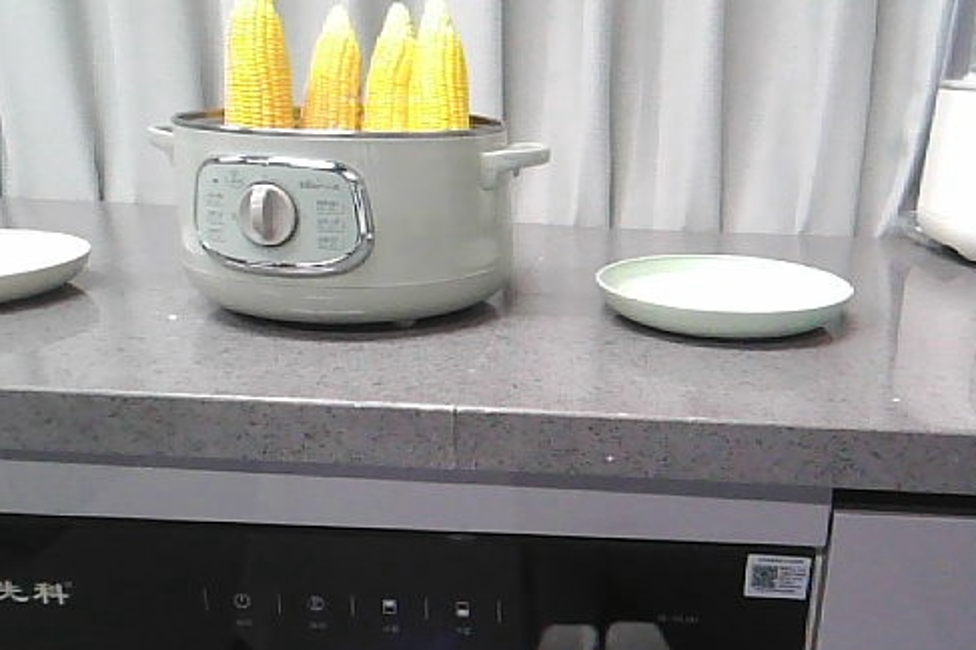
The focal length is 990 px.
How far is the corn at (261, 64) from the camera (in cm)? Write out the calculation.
Actual size: about 4.5 cm
Endpoints: (227, 64), (289, 64)
Size in pixels = 289 - 227 = 62 px
Depth = focal length * actual size / size in pixels = 990 * 4.5 / 62 = 71.9 cm
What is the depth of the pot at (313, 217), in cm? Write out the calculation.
Actual size: about 23.5 cm
Endpoints: (179, 215), (509, 222)
Size in pixels = sqrt((509 - 179)^2 + (222 - 215)^2) = 330 px
Depth = focal length * actual size / size in pixels = 990 * 23.5 / 330 = 70.5 cm
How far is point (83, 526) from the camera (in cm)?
64.3
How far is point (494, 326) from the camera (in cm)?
75.8
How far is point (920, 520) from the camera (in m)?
0.615
